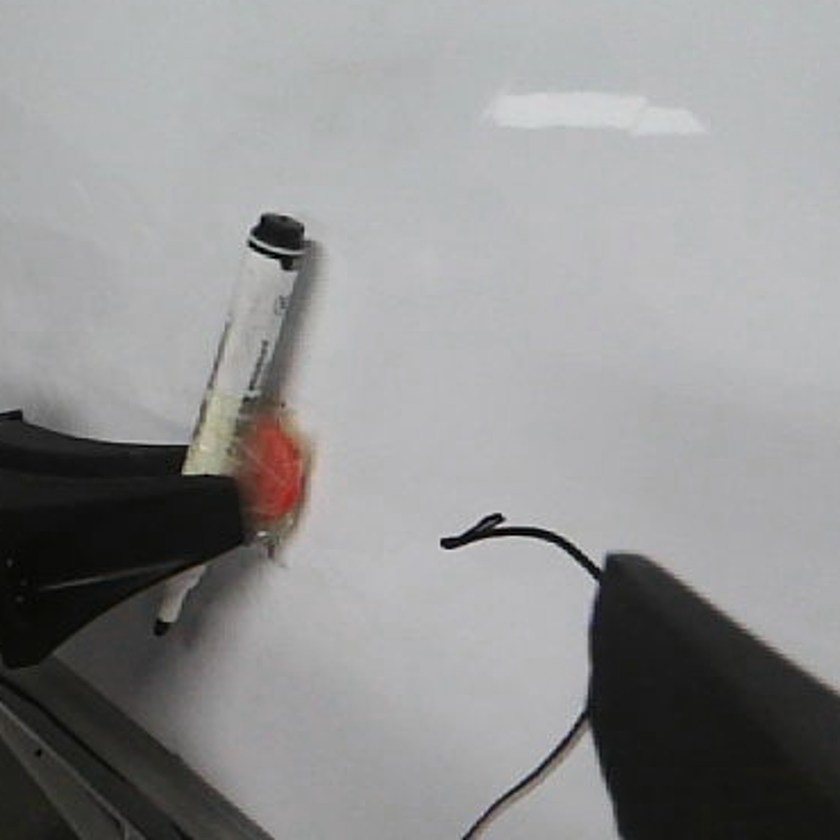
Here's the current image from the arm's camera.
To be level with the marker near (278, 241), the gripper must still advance 0.190 meters.
